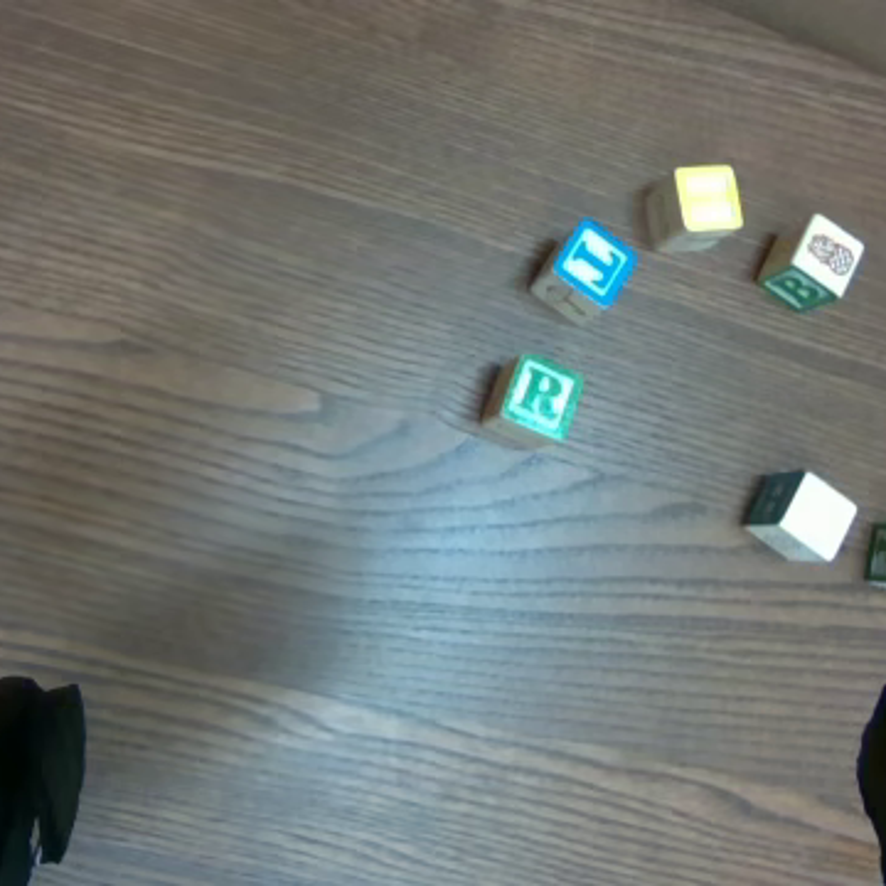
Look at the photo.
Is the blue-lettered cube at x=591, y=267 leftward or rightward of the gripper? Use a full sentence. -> Relative to the end effector, the blue-lettered cube at x=591, y=267 falls on the right.
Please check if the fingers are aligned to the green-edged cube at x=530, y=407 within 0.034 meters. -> Nope
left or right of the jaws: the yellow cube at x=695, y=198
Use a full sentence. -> Relative to the gripper, the yellow cube at x=695, y=198 is on the right.
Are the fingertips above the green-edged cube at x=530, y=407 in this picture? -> Nope.
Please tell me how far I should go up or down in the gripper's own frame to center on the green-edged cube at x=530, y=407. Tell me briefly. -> You'd move 0.060 meters down.
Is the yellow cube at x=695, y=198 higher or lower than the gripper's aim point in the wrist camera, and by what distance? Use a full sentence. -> The TCP, moving up or down in the tool frame to center on the yellow cube at x=695, y=198, needs to go 0.014 meters up.
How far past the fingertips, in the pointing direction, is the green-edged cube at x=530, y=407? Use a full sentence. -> For the fingertips to be even with the green-edged cube at x=530, y=407, the arm must advance 0.234 meters.
